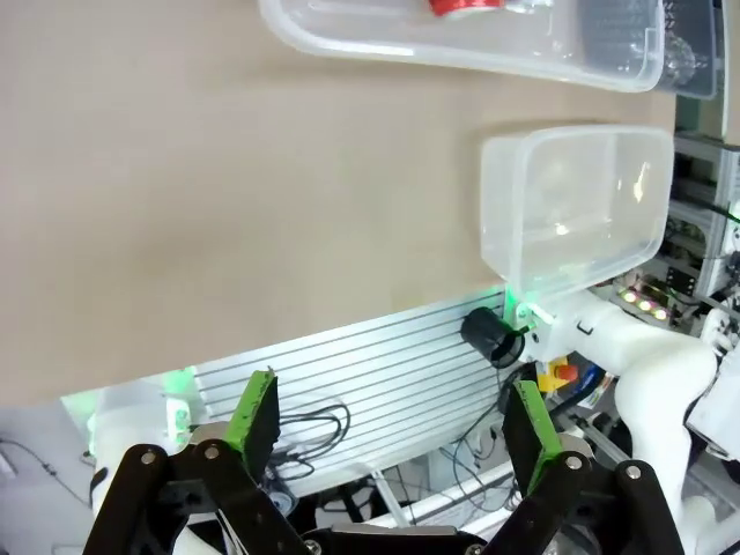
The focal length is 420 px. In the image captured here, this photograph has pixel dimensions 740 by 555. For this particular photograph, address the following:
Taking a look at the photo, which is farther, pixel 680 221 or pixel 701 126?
pixel 680 221

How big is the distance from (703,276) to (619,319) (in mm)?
1215

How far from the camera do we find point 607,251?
2.031 feet

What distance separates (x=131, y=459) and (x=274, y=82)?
14.71 inches

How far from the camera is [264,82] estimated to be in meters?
0.369

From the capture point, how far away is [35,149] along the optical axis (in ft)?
0.985

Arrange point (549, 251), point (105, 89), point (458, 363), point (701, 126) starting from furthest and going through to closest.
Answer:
point (701, 126), point (458, 363), point (549, 251), point (105, 89)

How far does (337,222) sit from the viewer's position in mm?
458

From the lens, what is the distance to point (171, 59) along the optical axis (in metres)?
0.325

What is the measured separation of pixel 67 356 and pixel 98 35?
349 millimetres

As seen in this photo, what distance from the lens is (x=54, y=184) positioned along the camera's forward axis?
0.322 meters

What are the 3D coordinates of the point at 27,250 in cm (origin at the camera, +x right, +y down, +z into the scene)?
(-35.7, -3.5, 33.2)

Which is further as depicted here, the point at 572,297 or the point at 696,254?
the point at 696,254

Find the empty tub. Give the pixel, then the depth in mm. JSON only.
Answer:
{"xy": [578, 208], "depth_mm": 596}

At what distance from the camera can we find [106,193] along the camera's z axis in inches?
13.78

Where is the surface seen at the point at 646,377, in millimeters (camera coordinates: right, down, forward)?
(442, 150, 557)

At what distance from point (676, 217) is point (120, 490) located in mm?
2006

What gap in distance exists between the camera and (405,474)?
0.899 m
